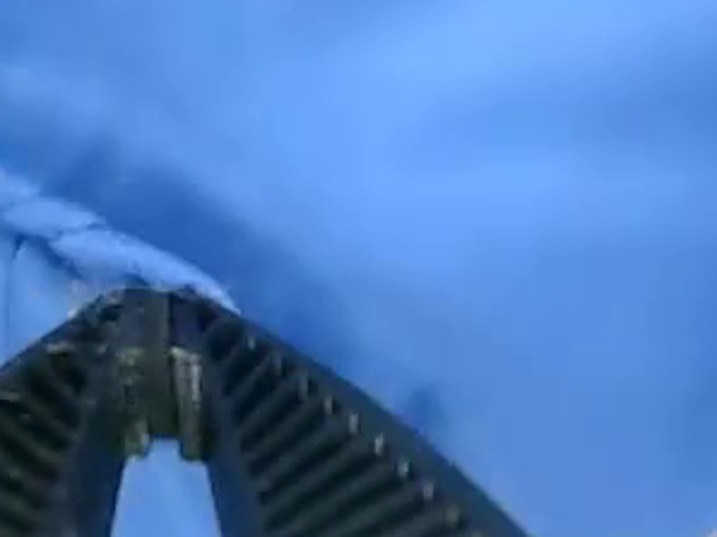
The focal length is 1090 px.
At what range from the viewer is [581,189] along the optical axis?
0.491ft

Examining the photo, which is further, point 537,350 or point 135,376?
point 537,350

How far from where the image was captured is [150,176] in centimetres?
14.1

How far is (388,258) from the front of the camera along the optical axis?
0.489 ft

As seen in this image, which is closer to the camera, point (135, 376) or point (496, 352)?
point (135, 376)

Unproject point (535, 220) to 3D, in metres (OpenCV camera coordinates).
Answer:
(0.024, -0.007, 0.150)

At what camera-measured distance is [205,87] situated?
139mm

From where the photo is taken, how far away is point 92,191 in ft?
0.463

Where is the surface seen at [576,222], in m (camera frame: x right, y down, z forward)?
(0.029, -0.006, 0.151)

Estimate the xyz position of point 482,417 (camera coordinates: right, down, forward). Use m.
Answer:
(0.017, 0.021, 0.161)

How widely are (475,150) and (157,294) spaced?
47 millimetres

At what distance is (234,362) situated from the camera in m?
0.117

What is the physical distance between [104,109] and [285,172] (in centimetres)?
2.5

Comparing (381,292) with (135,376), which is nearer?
(135,376)

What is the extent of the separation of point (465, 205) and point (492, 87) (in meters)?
0.016

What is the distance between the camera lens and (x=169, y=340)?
12.3 cm

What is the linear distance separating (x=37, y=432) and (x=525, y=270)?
0.242 ft

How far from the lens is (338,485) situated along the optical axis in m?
0.101

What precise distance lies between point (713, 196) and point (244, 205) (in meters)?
0.064

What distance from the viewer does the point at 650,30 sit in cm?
14.6

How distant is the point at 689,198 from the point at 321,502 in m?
0.079
